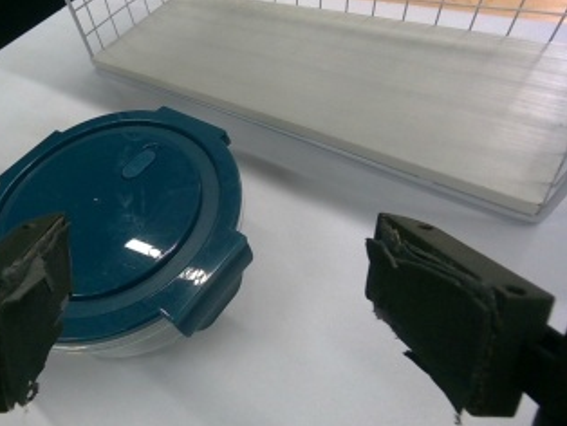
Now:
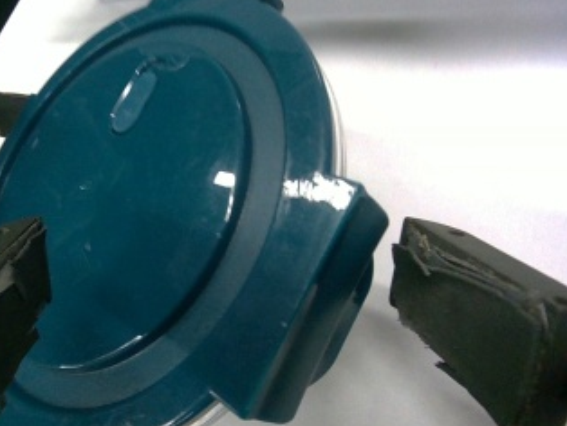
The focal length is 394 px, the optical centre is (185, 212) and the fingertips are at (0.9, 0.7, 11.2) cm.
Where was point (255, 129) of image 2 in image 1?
[204, 199]
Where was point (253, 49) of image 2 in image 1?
[211, 159]
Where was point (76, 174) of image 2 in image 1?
[89, 191]
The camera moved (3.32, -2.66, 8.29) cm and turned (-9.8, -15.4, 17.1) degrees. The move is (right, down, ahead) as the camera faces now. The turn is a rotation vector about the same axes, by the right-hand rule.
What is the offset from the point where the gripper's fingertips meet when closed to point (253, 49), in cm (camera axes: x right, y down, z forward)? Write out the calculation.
Same point in image 1: (211, 159)
Lens distortion: small
Corrected for the turn = (211, 159) rotated by (9.8, 15.4, -17.1) degrees = (294, 61)
Parallax in x = 294 - 253 = 41 px
Pixels from centre = 294 - 185 = 109 px
Depth = (focal length * move right - pixels from centre * move ahead) / parallax = (394 * 3.32 - 109 * 8.29) / 41 = (1308.08 - 903.61) / 41 = 404.47 / 41 = 9.9 cm
Right of the camera = (x - centre x) * depth / focal length = (253 - 185) * 9.9 / 394 = 1.7 cm
Down from the camera = (y - centre y) * depth / focal length = (49 - 212) * 9.9 / 394 = -4.1 cm
From the fingertips = (right, down, depth) - fingertips = (1.7, -4.1, 9.9) - (0.9, 0.7, 11.2) = (0.8, -4.8, -1.3) cm
Between the fingers? no
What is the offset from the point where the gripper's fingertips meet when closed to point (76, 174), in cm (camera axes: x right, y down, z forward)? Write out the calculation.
Same point in image 1: (89, 191)
Lens distortion: small
Corrected for the turn = (89, 191) rotated by (9.8, 15.4, -17.1) degrees = (183, 138)
Parallax in x = 183 - 76 = 107 px
Pixels from centre = 183 - 185 = -2 px
Depth = (focal length * move right - pixels from centre * move ahead) / parallax = (394 * 3.32 - (-2) * 8.29) / 107 = (1308.08 - (-16.58)) / 107 = 1324.66 / 107 = 12.4 cm
Right of the camera = (x - centre x) * depth / focal length = (76 - 185) * 12.4 / 394 = -3.4 cm
Down from the camera = (y - centre y) * depth / focal length = (174 - 212) * 12.4 / 394 = -1.2 cm
From the fingertips = (right, down, depth) - fingertips = (-3.4, -1.2, 12.4) - (0.9, 0.7, 11.2) = (-4.3, -1.9, 1.2) cm
Between the fingers? no
